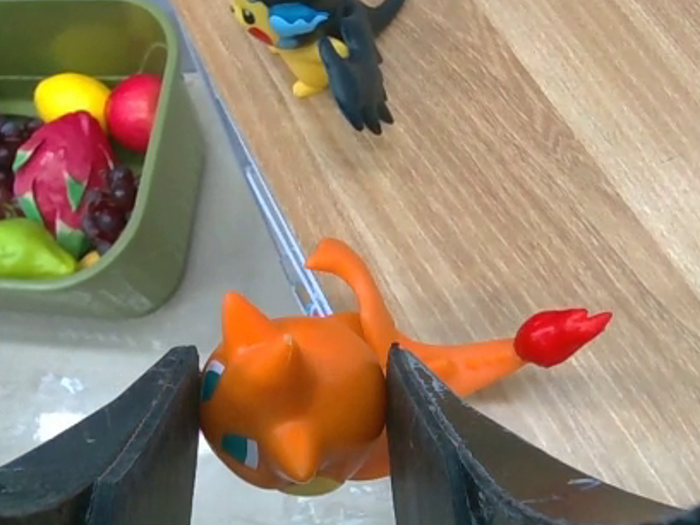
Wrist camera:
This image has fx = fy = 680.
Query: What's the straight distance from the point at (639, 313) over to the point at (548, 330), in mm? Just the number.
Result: 48
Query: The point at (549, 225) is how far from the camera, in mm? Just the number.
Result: 210
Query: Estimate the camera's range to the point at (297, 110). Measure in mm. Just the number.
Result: 231
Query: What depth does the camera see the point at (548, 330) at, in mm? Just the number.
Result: 166
